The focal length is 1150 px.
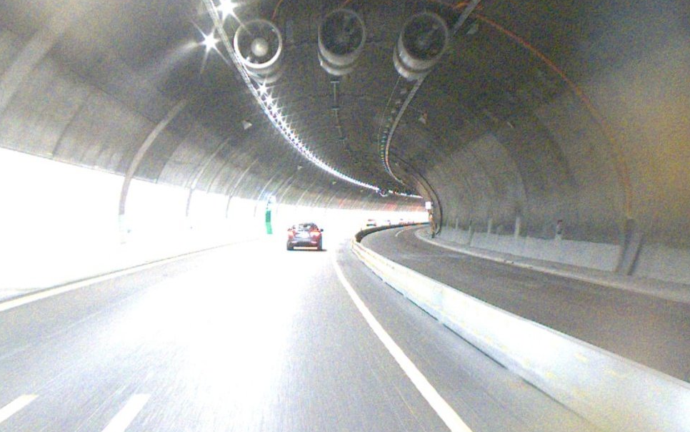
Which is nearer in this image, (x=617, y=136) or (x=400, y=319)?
(x=400, y=319)

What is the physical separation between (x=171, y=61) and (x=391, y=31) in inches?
360

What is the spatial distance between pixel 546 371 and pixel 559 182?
3425cm

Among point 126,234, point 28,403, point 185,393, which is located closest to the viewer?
point 28,403

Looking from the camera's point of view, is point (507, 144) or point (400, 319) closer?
point (400, 319)

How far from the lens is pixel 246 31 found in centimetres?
3536

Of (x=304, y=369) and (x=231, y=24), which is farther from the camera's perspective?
(x=231, y=24)

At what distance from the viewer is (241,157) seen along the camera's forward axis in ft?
249

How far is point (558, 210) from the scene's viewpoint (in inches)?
1771

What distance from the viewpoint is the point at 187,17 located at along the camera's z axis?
32171 mm

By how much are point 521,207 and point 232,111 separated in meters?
14.6

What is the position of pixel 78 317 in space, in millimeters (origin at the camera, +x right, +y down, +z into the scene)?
(-4129, 1505, 17728)

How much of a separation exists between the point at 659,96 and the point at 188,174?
116 ft

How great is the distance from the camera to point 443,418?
9.01 m

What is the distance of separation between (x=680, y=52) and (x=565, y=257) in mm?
17236

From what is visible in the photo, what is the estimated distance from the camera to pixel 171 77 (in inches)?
1517

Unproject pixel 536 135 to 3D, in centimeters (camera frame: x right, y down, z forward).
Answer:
(729, -291, 4419)

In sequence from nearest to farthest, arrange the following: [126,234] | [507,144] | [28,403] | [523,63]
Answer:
[28,403]
[523,63]
[126,234]
[507,144]

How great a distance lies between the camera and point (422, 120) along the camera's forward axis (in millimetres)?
62921

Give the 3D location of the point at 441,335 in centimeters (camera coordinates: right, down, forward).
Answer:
(130, 154, 1566)

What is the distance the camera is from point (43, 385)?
34.3 ft

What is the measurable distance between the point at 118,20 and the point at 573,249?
66.0 ft

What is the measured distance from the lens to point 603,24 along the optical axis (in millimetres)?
28404
